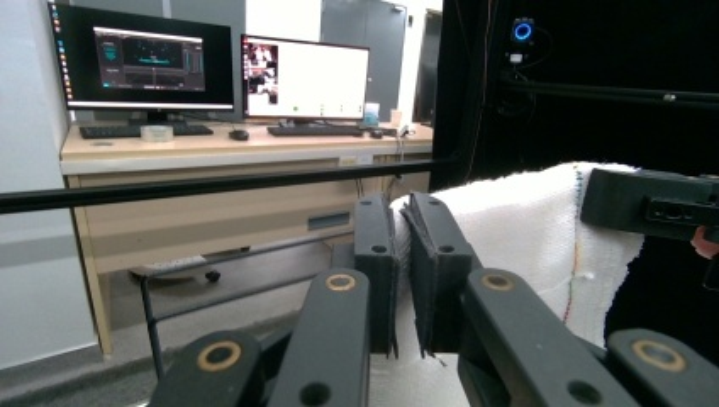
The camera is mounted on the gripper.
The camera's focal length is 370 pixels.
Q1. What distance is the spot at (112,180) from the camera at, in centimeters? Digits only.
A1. 112

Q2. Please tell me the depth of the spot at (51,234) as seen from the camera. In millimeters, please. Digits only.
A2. 1084

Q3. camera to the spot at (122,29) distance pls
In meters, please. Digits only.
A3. 1.35

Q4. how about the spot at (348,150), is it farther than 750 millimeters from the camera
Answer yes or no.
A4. Yes.

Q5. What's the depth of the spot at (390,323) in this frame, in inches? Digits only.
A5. 3

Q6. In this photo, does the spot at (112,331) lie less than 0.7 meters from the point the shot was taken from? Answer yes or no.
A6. No.

